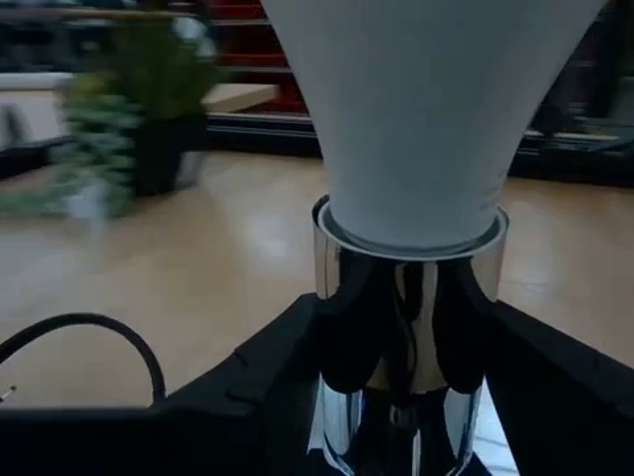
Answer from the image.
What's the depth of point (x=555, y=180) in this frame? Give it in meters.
0.362

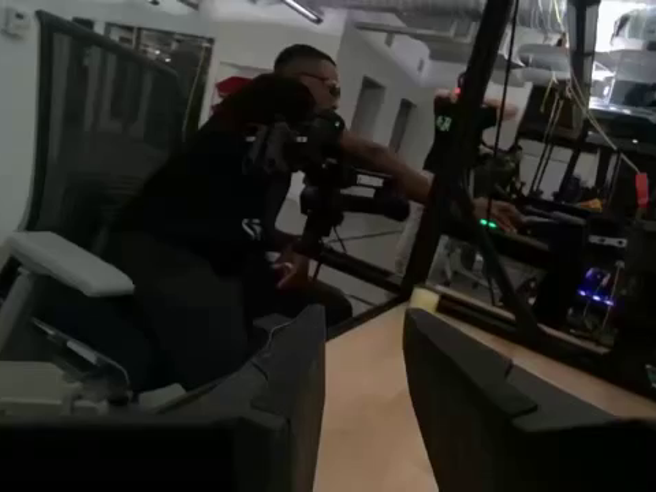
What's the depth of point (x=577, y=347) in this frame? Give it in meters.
0.718

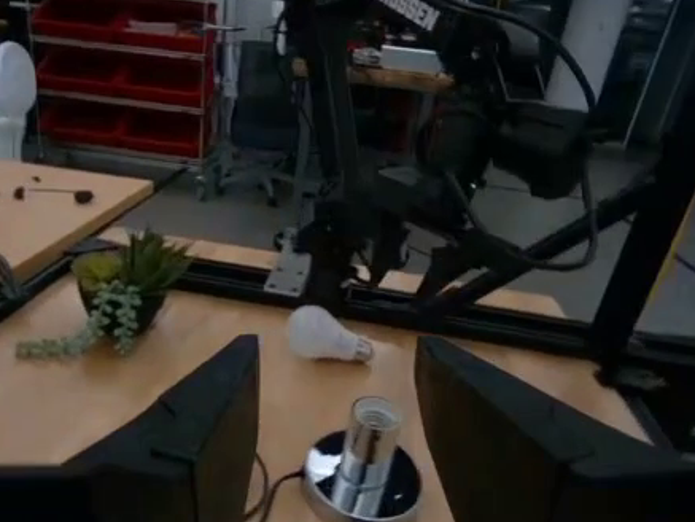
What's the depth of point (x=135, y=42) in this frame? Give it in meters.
3.058

